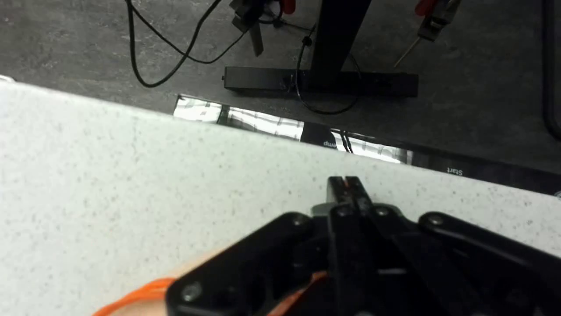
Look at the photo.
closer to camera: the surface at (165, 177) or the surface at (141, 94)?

The surface at (165, 177)

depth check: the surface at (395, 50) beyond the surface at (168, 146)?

Yep

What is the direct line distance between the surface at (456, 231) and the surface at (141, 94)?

Around 119.1 cm

